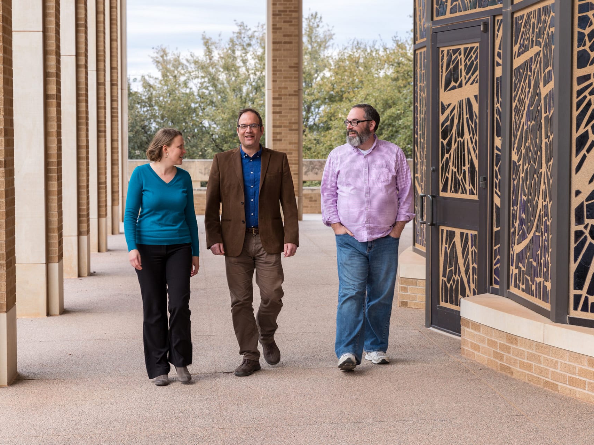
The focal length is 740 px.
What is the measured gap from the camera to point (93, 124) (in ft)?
41.0

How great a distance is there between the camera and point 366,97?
3002cm

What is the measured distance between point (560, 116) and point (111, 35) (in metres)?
13.6

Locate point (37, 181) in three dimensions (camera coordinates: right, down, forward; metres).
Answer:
(-2.58, -0.40, 7.37)

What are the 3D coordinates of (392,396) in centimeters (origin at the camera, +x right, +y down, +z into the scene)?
(61, 112, 481)

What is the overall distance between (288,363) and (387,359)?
2.43 feet

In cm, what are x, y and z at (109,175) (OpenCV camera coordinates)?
(-381, -96, 1509)

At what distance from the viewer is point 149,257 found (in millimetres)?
4996

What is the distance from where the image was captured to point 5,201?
5031mm

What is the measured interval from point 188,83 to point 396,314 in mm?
25472

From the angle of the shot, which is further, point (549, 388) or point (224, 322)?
point (224, 322)

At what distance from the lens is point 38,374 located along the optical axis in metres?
5.36

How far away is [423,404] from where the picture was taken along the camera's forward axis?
4631 millimetres

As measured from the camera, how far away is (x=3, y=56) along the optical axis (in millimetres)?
5019

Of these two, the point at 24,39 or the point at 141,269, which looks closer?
the point at 141,269

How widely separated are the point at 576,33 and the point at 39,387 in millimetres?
4208

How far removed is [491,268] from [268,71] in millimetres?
12698

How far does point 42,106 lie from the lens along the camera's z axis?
7430 millimetres

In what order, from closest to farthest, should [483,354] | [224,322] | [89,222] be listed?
[483,354], [224,322], [89,222]

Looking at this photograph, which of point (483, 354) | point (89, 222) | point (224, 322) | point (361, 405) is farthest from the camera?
point (89, 222)

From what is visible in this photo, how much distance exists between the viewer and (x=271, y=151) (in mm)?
5373

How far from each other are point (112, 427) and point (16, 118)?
13.8ft

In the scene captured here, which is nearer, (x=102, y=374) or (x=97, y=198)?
(x=102, y=374)
